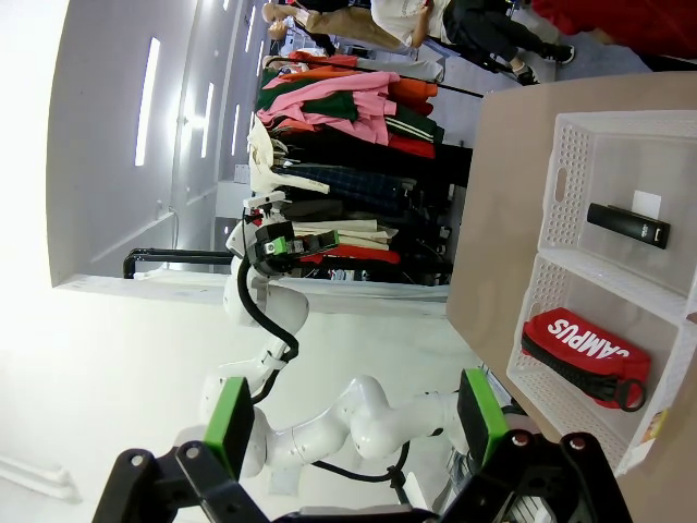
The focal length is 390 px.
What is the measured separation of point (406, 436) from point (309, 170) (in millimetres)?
1376

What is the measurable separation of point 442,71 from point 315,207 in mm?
2451

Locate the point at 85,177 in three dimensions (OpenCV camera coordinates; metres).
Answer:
(-1.612, -0.543, 1.981)

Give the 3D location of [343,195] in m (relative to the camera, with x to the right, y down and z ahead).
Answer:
(-0.034, -0.356, 1.962)

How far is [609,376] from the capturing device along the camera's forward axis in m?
0.382

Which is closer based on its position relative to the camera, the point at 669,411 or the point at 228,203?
the point at 669,411

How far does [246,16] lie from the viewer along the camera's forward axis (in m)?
5.557

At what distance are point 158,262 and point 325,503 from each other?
1.790m

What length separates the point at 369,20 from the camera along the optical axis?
2526 mm

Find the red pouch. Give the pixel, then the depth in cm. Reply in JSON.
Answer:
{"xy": [585, 343], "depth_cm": 47.2}

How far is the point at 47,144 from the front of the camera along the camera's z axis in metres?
1.503

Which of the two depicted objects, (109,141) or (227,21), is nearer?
(109,141)

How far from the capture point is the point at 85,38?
1.627 m

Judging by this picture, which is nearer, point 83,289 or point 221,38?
point 83,289

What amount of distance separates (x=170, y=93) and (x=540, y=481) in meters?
4.119

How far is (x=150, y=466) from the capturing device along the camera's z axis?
92 mm

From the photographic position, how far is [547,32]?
5.634ft

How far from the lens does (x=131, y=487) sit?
80mm
